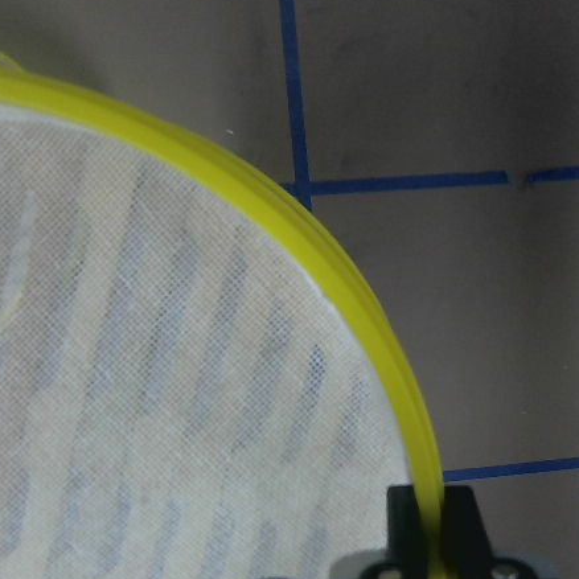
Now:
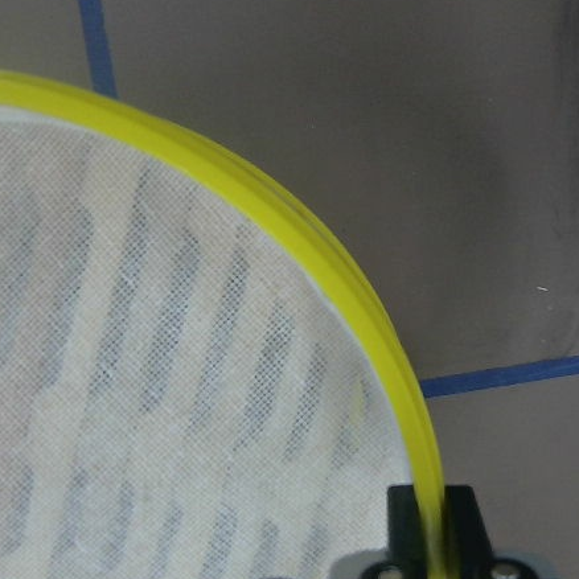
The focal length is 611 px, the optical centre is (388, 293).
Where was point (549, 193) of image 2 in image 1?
[234, 61]
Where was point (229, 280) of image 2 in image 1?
moved
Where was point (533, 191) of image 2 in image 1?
[222, 57]
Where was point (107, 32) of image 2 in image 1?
out of view
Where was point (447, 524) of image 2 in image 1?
on the gripper
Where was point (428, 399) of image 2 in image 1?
hidden
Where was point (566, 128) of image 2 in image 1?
[246, 13]
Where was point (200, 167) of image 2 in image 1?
moved
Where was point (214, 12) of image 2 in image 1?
out of view
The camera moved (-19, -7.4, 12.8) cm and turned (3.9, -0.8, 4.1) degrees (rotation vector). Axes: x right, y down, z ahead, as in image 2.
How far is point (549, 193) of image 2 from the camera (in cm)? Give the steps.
In image 1: (234, 61)
Lens distortion: small
With the camera's turn undone = (234, 61) rotated by (-3.9, 0.8, -4.1) degrees = (232, 119)
Disparity in x = 232 - 549 = -317 px
Pixels from centre = 232 - 388 = -156 px
Depth = (focal length * move right - pixels from centre * move ahead) / disparity = (611 * (-19) - (-156) * 12.8) / (-317) = (-11609 - (-1996.8)) / (-317) = -9612.2 / (-317) = 30.3 cm
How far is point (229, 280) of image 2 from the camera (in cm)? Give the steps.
In image 1: it moved, so can't triangulate
Estimated depth ≈ 16.1 cm
